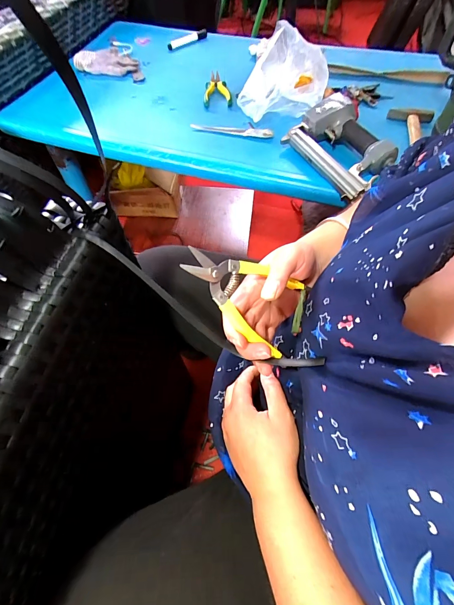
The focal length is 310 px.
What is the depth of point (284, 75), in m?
0.598
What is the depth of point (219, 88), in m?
0.748
